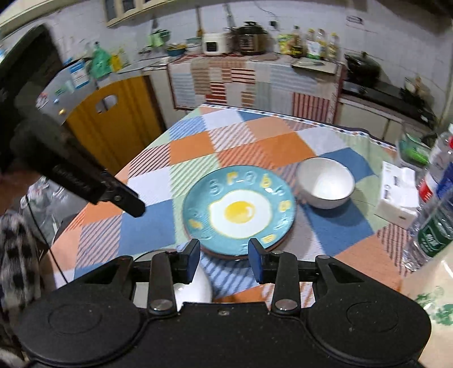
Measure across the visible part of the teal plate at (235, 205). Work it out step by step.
Real span ≈ 19.4 cm
Edge pixels: (185, 229), (291, 191)
Span in the image = √((291 - 185)² + (229 - 191)²) = 113 px
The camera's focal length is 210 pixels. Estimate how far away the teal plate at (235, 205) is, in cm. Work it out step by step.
Depth = focal length · real span / span in the image = 210 · 19.4 / 113 = 36.1 cm
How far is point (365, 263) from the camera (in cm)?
28.8
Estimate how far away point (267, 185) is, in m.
0.399
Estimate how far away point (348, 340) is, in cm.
3.6
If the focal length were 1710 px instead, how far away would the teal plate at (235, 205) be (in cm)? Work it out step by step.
Depth = focal length · real span / span in the image = 1710 · 19.4 / 113 = 293.6 cm
